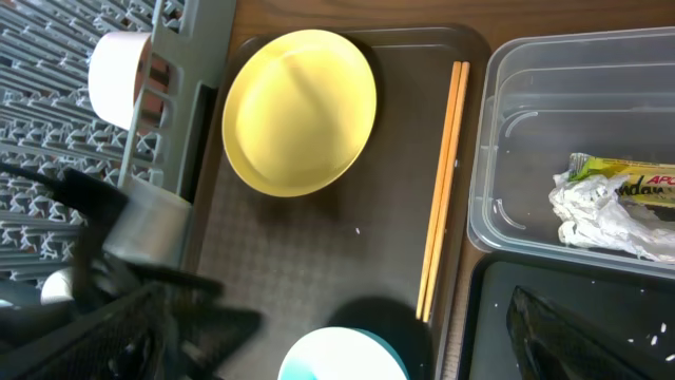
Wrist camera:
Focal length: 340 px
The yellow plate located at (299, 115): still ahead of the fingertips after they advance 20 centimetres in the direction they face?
Yes
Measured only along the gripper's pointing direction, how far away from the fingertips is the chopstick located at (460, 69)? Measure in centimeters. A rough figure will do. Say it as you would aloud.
Twenty-seven centimetres
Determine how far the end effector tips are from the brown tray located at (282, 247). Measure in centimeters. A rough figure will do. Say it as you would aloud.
Twenty-eight centimetres
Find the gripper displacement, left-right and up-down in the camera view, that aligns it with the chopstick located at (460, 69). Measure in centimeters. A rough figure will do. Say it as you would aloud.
Right: twelve centimetres, up: four centimetres
